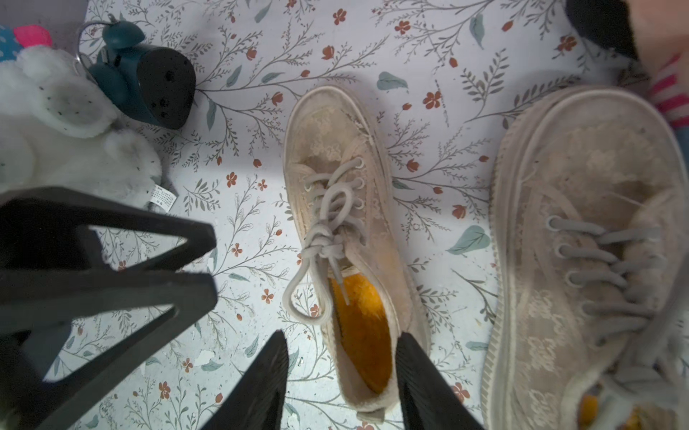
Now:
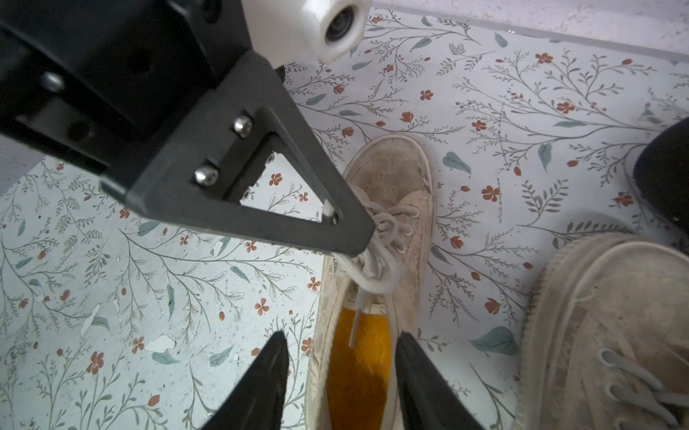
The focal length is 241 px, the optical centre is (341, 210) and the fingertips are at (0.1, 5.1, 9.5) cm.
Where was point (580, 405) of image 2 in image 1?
[536, 274]
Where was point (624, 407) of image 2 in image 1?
[572, 262]
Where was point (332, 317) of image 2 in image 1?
[321, 288]
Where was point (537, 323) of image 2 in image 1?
[496, 213]
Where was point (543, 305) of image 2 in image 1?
[498, 195]
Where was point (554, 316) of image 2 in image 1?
[506, 203]
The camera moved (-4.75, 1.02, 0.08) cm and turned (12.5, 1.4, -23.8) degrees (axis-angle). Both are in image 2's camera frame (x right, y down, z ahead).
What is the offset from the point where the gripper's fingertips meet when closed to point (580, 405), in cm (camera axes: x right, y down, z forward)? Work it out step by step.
Same point in image 1: (536, 274)
Lens distortion: small
Without the rotation = (536, 274) rotated by (-12.5, -1.4, 23.8) degrees = (492, 415)
Disparity in x = 492 - 580 = -88 px
Pixels from centre = 492 - 341 = 151 px
Depth = (focal length * move right - pixels from centre * move ahead) / disparity = (241 * (-4.75) - 151 * 0.08) / (-88) = (-1144.75 - 12.08) / (-88) = -1156.83 / (-88) = 13.1 cm
Right of the camera ~ 13.0 cm
Down from the camera ~ 9.9 cm
From the fingertips = (right, down, depth) - fingertips = (13.0, 9.9, 13.1) - (0.1, 5.1, 9.5) = (12.9, 4.8, 3.6) cm
Is that point where the fingertips would close? no
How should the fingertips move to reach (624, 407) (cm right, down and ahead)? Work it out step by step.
Same point in image 1: (572, 262)
Lens distortion: small
Without the rotation = (572, 262) rotated by (-12.5, -1.4, 23.8) degrees = (533, 418)
Disparity in x = 533 - 624 = -91 px
Pixels from centre = 533 - 341 = 192 px
Depth = (focal length * move right - pixels from centre * move ahead) / disparity = (241 * (-4.75) - 192 * 0.08) / (-91) = (-1144.75 - 15.36) / (-91) = -1160.11 / (-91) = 12.7 cm
Right of the camera ~ 14.9 cm
Down from the camera ~ 9.7 cm
From the fingertips = (right, down, depth) - fingertips = (14.9, 9.7, 12.7) - (0.1, 5.1, 9.5) = (14.8, 4.6, 3.2) cm
Is that point where the fingertips would close? no
